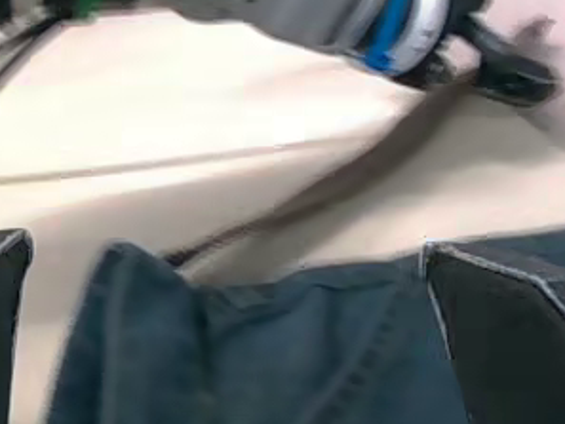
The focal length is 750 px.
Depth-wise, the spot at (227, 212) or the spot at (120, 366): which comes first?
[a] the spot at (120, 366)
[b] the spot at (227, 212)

a

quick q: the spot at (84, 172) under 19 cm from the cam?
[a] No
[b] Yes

a

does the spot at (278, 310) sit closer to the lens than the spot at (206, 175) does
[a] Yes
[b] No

a

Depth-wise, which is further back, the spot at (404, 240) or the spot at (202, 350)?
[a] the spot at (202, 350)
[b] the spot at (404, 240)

b

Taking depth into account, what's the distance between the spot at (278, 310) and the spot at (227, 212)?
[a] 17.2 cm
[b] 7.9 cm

b

